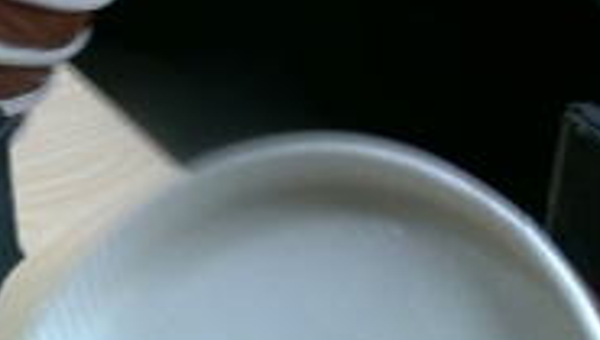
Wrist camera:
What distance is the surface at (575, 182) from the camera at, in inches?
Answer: I'd estimate 3.8 inches.
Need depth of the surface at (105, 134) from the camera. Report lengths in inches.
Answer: I'd estimate 21.7 inches.
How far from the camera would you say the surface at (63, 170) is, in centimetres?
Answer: Its depth is about 47.3 centimetres.
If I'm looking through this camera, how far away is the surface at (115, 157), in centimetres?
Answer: The depth is 53.5 centimetres.
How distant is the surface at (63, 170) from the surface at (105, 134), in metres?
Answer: Roughly 0.084 metres in a straight line.
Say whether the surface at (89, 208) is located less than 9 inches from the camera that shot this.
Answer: no
